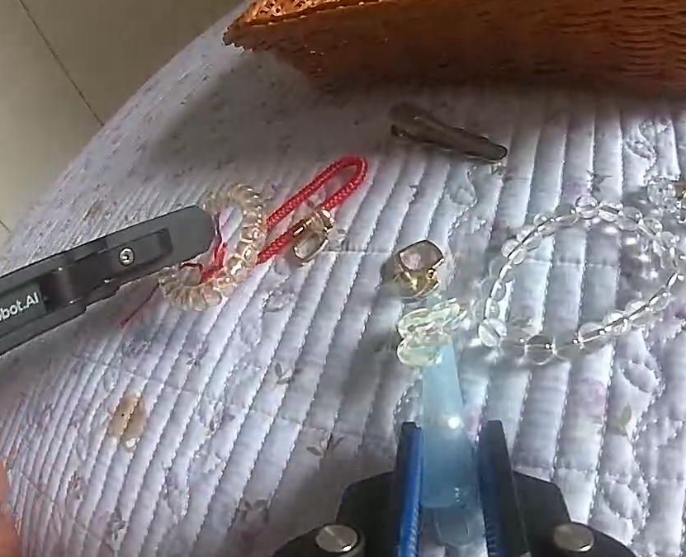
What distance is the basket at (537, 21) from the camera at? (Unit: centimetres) 16.7 centimeters.
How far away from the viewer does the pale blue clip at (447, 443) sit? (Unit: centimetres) 11.0 centimeters.
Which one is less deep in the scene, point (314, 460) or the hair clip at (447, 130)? Point (314, 460).
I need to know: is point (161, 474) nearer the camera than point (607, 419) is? Nope.
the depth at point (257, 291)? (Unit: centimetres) 19.8 centimeters.
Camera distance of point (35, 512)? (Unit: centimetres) 18.0 centimeters.
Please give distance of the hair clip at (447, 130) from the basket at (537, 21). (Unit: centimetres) 5.9 centimeters.
